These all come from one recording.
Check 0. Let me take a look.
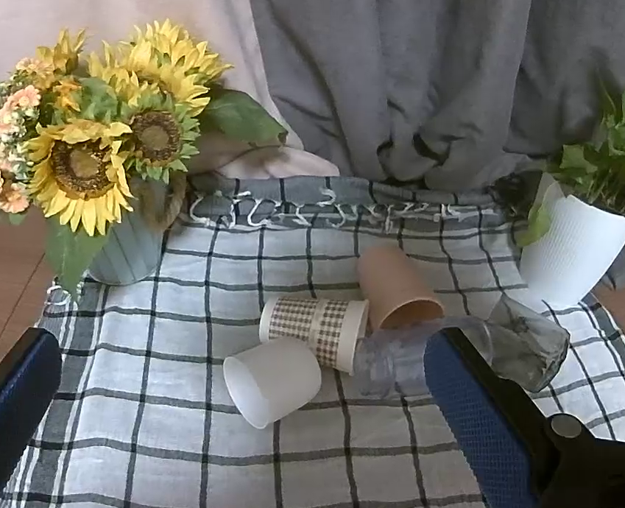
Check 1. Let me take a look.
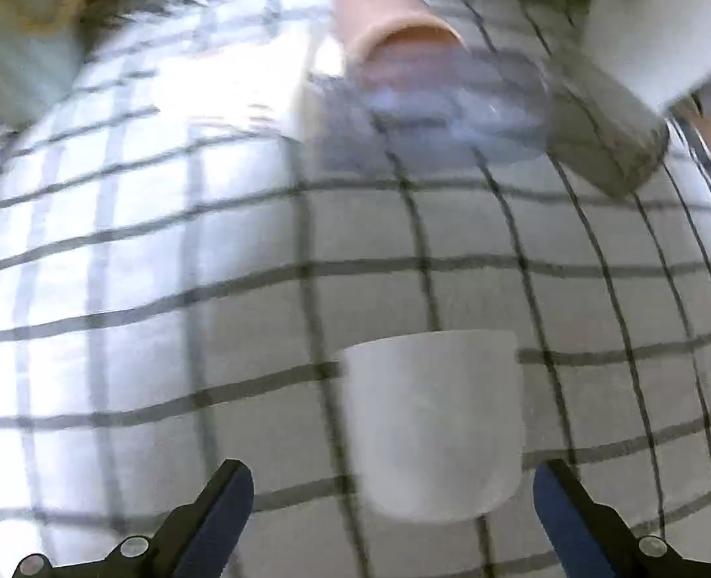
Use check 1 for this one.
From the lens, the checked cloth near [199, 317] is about 0.192 meters away.
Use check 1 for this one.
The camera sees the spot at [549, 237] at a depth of 0.218 meters.
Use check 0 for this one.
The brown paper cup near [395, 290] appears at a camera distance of 0.435 meters.
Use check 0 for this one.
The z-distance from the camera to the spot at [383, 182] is 0.634 meters.
